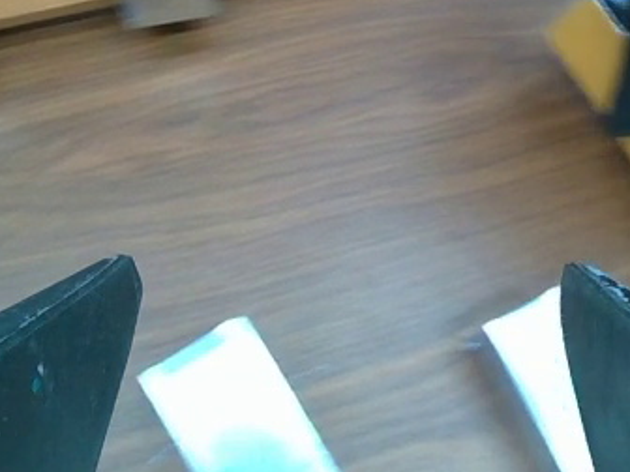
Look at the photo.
The camera sees pixel (422, 96) at a depth of 0.391 m.
Along the camera's viewing axis, pixel (259, 12) is 0.399 m out.
Judging by eye, pixel (542, 424) is 0.311 m from the camera.
Between pixel (477, 461) and pixel (542, 424), the distance is 0.042 m.
Seen from the camera, pixel (477, 461) lies at a depth of 0.339 m.
The estimated depth of pixel (162, 158) from the camera is 0.371 m.
